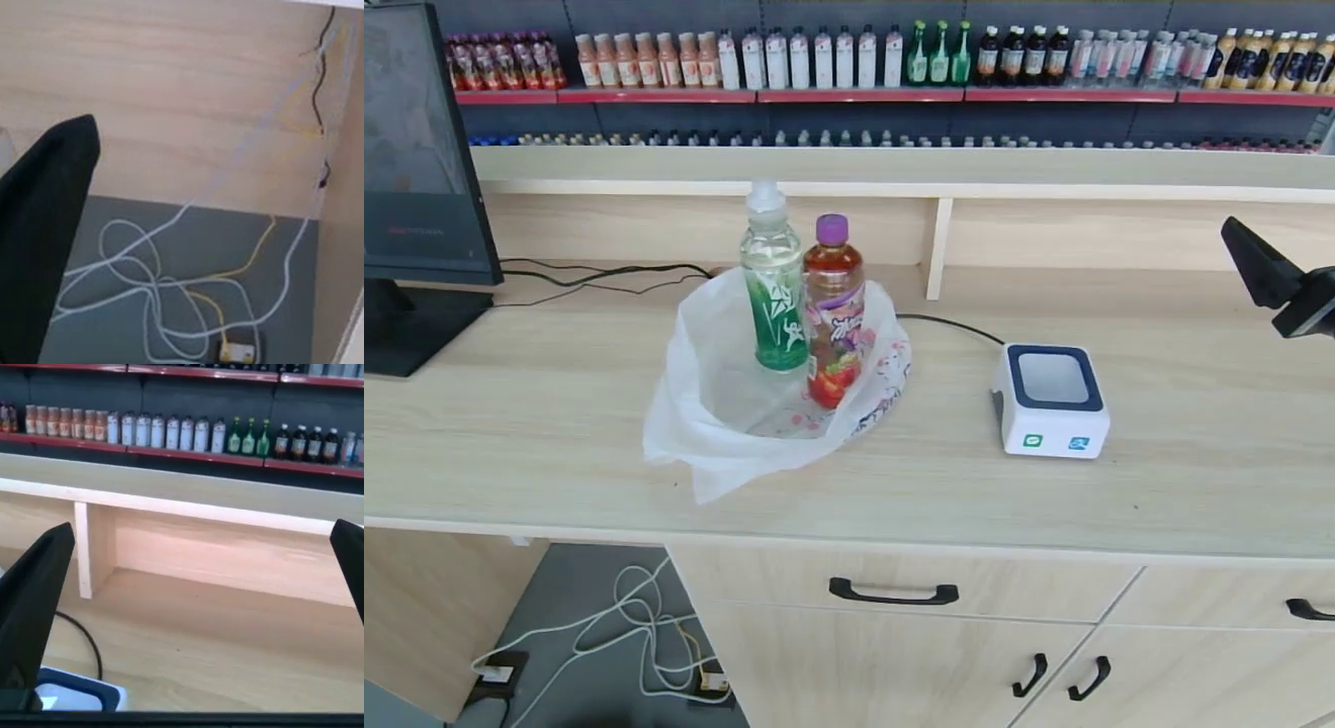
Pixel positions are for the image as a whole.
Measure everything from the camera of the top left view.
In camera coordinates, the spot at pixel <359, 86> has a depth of 0.84 meters.
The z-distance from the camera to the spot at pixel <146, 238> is 1.34 meters.
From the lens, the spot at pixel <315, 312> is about 1.15 meters away.
